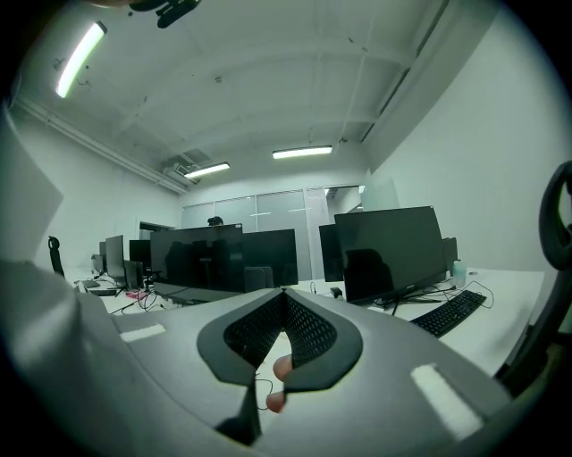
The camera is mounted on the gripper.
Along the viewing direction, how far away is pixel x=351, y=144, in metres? around 2.99 meters
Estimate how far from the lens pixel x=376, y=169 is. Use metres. around 2.55 meters
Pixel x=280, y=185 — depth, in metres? around 3.07 meters
